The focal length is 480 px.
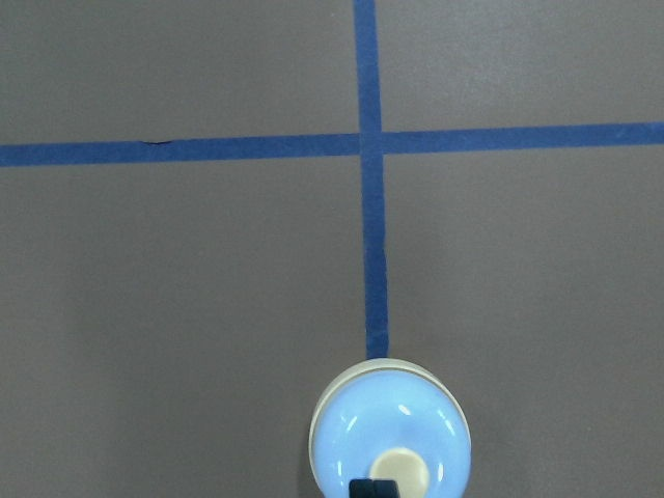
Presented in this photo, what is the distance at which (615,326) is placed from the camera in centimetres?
20.3

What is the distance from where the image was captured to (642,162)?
20.7 cm

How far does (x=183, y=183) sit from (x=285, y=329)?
0.08 metres

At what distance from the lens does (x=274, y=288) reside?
0.21 metres

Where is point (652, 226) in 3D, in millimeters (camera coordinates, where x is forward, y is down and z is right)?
(205, -9, 138)

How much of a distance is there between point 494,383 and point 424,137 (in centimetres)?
11.0

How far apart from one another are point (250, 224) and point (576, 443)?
0.17 metres

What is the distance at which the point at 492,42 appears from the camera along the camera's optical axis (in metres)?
0.21

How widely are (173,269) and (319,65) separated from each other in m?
0.11

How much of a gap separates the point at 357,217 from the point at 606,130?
0.377ft

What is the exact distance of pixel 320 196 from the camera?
0.687ft

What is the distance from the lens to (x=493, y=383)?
0.20 m

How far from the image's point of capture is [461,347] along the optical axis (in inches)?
8.03

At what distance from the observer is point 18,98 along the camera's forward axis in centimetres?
21.5

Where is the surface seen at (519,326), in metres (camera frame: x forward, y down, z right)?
(0.204, 0.034, 0.080)

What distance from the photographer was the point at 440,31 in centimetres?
21.3

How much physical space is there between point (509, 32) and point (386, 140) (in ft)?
0.24

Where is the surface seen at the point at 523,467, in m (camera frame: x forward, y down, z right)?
(0.200, 0.092, 0.080)
